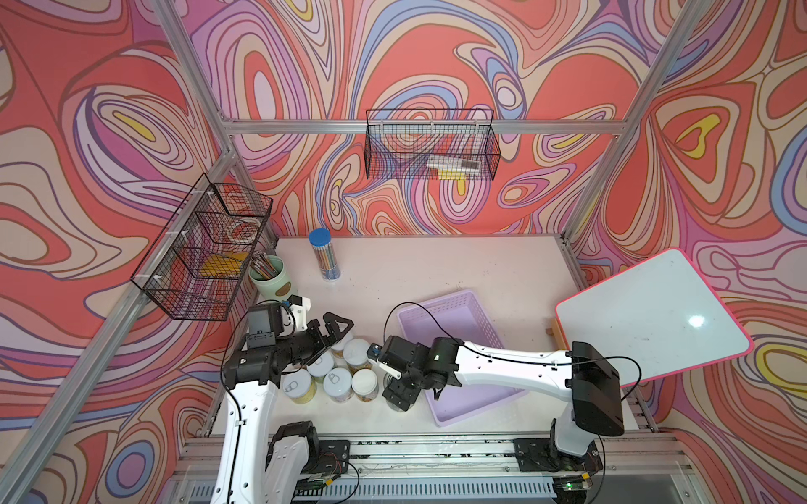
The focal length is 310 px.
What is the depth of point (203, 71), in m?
0.797
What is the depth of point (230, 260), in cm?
71.8
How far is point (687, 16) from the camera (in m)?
0.705
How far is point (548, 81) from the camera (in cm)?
83.9
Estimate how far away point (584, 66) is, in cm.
80.6
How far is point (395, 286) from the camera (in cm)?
107.2
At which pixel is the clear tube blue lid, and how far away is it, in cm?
(320, 238), 95.0 cm
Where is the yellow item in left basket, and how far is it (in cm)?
(225, 265), 72.7 cm
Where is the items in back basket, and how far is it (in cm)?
(449, 167), 92.2 cm
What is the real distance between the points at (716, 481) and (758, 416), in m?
0.206
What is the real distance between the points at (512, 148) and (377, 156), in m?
0.438
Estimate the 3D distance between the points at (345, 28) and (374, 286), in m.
0.729
